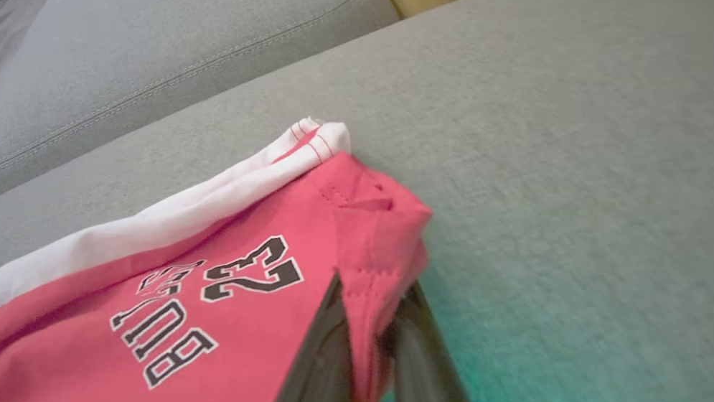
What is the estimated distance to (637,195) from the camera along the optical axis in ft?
0.429

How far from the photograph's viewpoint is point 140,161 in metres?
0.226

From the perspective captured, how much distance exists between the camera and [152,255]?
0.135 meters

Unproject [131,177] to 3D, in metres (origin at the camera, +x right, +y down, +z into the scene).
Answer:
(-0.134, -0.014, 0.216)

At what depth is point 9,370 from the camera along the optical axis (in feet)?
0.350

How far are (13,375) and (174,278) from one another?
5.5 cm

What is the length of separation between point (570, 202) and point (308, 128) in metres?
0.112

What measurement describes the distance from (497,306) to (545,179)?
2.34 inches

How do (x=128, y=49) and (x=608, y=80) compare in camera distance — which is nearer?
(x=608, y=80)

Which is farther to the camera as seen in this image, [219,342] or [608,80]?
[608,80]

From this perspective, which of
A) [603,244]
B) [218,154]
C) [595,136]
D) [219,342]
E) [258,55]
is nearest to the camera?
[219,342]

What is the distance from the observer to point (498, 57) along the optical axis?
0.664 ft

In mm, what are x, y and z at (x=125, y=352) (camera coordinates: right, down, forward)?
(-69, 45, 104)

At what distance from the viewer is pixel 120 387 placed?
9.9 cm

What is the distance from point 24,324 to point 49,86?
1.348 feet

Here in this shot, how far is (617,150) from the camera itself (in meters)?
0.145

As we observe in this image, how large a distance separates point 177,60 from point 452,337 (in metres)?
0.409

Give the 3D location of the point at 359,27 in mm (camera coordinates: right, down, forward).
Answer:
(4, -196, 416)

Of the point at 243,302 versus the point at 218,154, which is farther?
the point at 218,154

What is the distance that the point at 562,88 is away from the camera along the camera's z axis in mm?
174

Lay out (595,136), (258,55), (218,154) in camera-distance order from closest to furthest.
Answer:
(595,136), (218,154), (258,55)

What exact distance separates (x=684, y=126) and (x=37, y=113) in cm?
56.3

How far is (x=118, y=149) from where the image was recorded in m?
0.245
